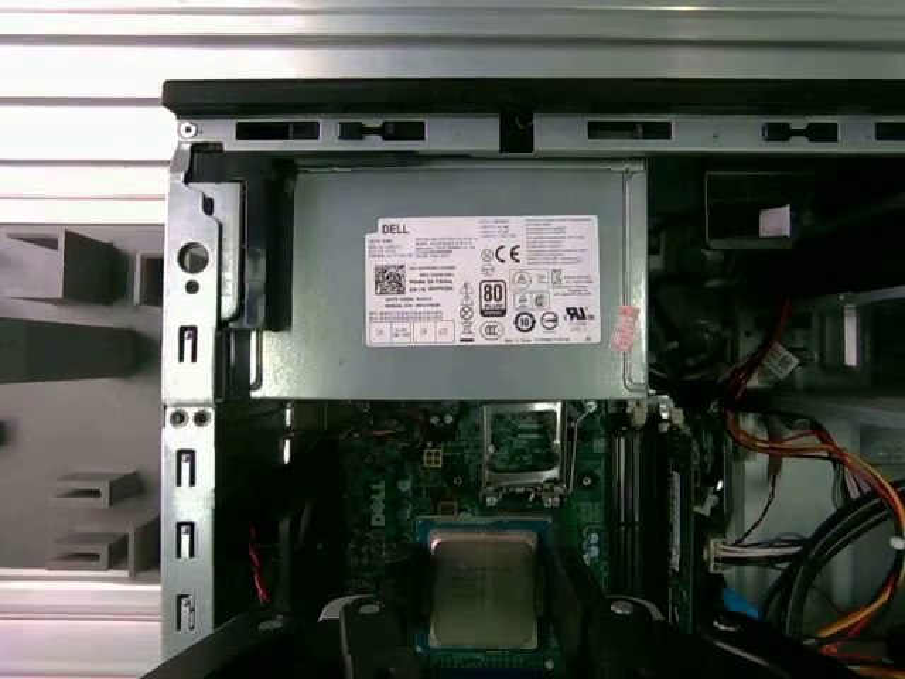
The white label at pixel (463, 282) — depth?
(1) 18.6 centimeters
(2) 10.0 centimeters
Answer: 1
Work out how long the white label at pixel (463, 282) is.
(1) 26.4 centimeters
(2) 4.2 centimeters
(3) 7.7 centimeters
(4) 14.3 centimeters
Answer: 3
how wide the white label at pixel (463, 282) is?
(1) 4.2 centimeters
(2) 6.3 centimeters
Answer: 1
